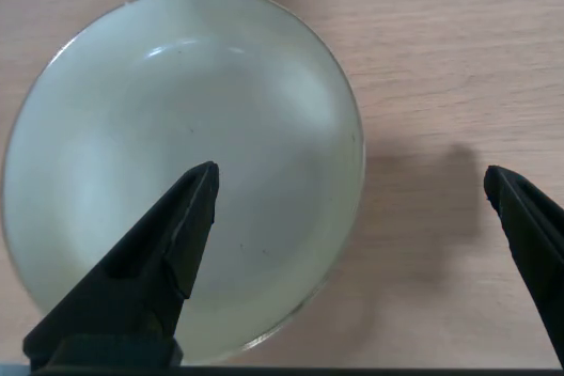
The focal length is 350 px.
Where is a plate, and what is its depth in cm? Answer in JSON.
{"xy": [198, 78], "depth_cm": 16.5}
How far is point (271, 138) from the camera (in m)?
0.164
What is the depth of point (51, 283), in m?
0.145
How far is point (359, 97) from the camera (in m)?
0.162
